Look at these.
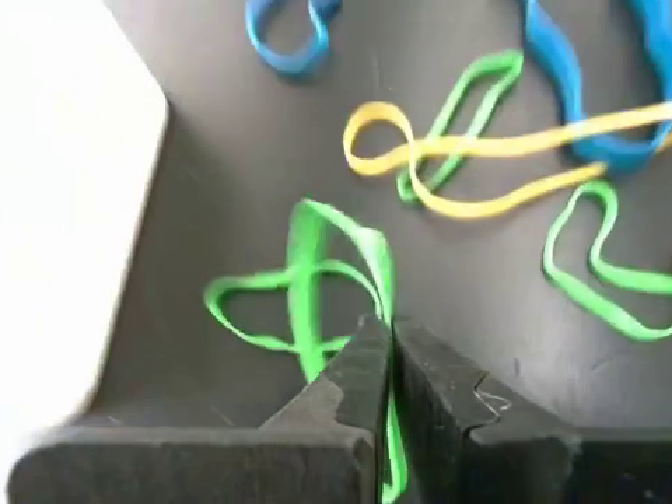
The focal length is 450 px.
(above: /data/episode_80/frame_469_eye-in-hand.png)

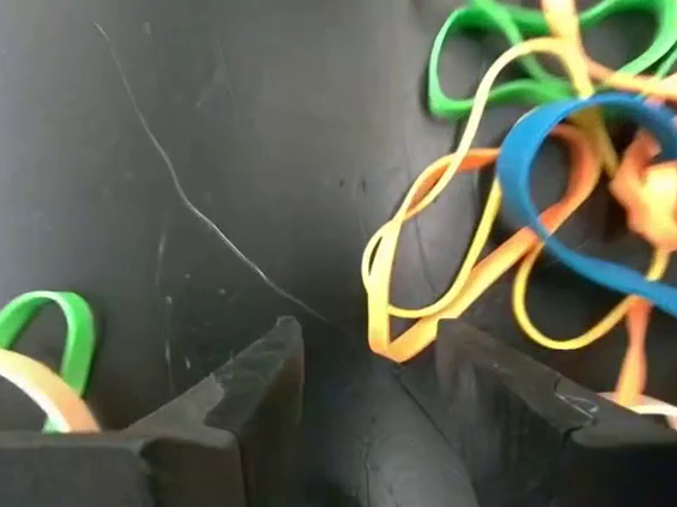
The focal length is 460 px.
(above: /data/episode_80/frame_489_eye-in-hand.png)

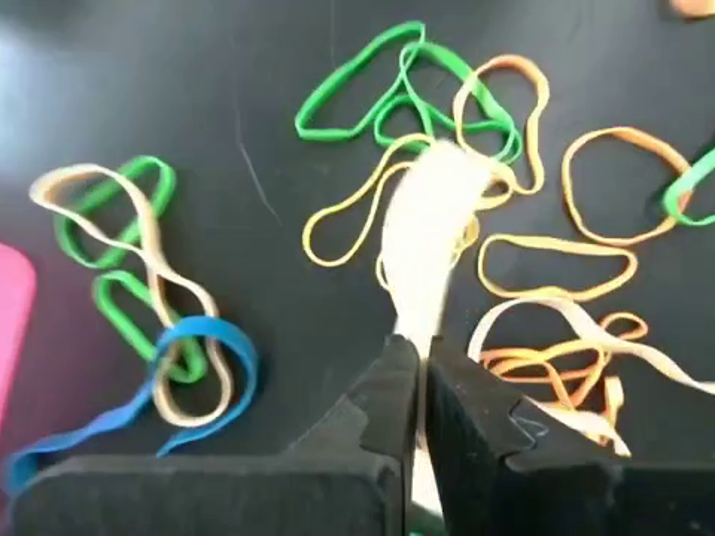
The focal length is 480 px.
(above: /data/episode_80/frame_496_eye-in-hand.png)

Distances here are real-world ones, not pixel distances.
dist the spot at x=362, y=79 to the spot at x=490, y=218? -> 0.095 m
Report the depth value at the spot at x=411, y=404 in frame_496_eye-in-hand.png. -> 0.074 m
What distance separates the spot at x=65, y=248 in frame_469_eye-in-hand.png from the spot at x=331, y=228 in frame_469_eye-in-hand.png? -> 0.105 m
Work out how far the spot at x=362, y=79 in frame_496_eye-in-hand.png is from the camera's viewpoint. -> 0.245 m
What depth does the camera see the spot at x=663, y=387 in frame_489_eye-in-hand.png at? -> 0.123 m
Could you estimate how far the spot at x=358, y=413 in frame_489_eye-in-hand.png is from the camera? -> 0.123 m
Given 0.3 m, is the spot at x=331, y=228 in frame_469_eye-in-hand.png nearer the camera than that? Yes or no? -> Yes
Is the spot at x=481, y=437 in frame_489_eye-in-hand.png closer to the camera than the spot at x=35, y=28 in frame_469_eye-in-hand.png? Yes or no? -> Yes
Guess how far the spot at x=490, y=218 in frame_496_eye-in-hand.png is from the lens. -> 0.238 m
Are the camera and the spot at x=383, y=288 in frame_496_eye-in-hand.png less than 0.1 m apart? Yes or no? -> No
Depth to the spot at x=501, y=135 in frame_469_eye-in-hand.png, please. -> 0.196 m
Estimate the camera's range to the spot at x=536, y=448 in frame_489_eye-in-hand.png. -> 0.064 m
